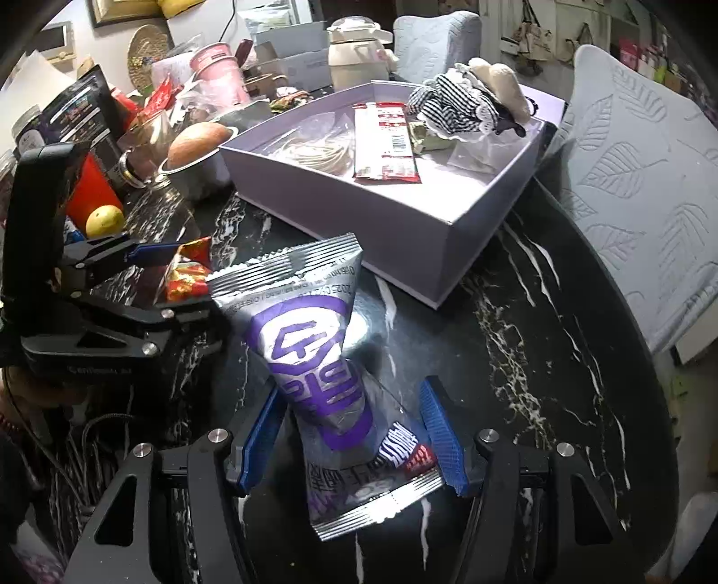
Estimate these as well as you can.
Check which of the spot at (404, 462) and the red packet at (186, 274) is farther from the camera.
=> The red packet at (186, 274)
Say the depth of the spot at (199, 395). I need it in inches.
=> 5.4 inches
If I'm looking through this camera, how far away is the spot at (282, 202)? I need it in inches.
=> 7.4 inches
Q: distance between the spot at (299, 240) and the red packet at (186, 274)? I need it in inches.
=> 3.3 inches
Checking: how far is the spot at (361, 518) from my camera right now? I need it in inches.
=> 3.4 inches
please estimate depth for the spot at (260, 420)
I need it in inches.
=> 3.3 inches
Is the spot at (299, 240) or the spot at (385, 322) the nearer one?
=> The spot at (385, 322)
